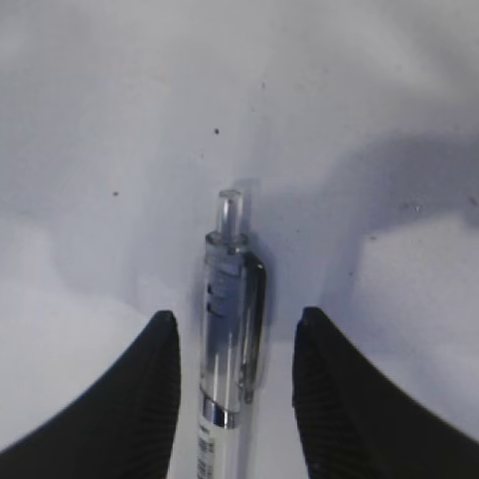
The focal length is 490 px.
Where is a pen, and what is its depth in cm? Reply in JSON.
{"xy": [234, 273], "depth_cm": 11.8}
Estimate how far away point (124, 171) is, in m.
0.122
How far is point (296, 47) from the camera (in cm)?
11.1
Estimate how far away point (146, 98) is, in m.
0.117
